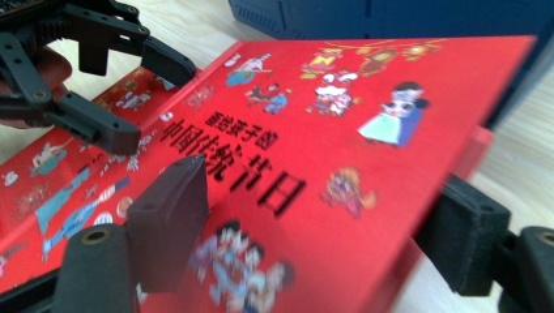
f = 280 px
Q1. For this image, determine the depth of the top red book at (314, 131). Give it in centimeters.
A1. Around 9.9 cm.

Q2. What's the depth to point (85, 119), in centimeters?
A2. Around 14.3 cm.

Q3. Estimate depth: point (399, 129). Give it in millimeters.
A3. Around 84 mm.

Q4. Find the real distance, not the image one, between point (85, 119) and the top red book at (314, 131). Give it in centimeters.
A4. Around 11.9 cm.

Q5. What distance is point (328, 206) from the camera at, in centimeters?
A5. Around 7.7 cm.

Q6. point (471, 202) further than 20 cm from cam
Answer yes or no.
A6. No.

